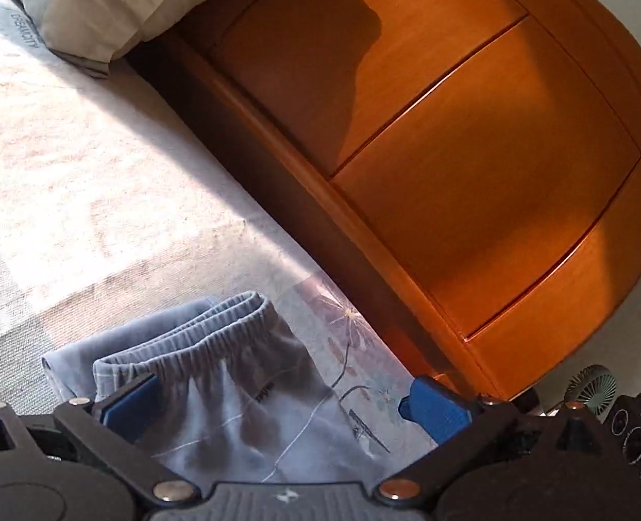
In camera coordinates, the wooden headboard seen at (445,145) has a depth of 16.6 in.
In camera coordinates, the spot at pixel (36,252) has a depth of 7.1 in.
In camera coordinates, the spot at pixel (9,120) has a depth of 8.4 in.
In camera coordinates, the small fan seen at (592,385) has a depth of 19.1 in.
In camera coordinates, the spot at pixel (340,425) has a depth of 9.5 in.
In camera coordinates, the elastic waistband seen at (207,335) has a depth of 7.6 in.
